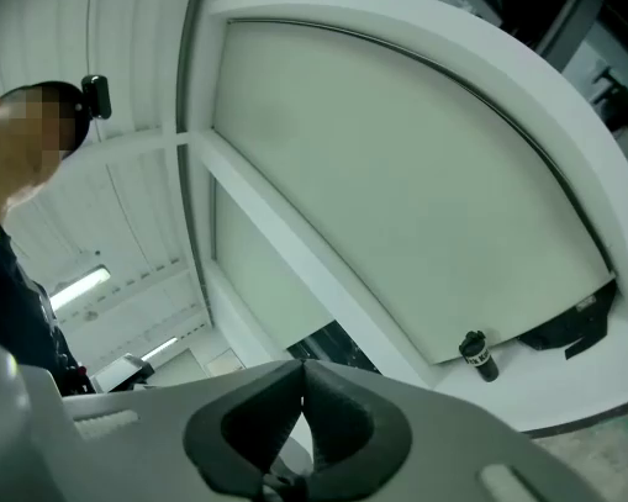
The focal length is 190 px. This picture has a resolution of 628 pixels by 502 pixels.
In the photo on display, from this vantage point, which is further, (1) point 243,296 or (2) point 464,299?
(1) point 243,296

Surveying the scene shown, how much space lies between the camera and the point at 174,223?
1.77 metres

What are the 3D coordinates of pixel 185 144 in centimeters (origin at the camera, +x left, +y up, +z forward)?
(100.4, 86.7, 121.2)

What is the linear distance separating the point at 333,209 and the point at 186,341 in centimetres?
547.8

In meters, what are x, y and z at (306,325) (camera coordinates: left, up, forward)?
(0.054, -0.545, 1.299)

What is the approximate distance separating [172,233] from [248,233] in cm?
123.1

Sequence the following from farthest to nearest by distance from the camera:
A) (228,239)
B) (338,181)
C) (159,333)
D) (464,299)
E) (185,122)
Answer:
1. (159,333)
2. (228,239)
3. (185,122)
4. (338,181)
5. (464,299)

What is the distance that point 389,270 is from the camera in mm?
668

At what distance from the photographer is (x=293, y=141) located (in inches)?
29.17

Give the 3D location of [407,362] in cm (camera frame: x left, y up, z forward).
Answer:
(-36.8, -42.3, 60.2)

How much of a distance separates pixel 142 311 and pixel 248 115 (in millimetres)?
3212

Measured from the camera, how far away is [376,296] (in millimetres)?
747

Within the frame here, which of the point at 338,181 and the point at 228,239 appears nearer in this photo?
the point at 338,181

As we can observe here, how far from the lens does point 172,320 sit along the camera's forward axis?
303.5cm

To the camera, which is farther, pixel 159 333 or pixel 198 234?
pixel 159 333

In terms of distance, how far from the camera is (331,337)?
4.753 feet

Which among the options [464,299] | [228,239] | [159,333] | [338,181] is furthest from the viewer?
[159,333]

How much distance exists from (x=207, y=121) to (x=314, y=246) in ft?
3.89

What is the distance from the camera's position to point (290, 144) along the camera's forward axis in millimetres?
760

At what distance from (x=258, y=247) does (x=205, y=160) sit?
2.341 ft

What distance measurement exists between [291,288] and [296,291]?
0.05 metres

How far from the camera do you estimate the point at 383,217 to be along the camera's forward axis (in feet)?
2.02

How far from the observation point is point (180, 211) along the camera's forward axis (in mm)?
1554
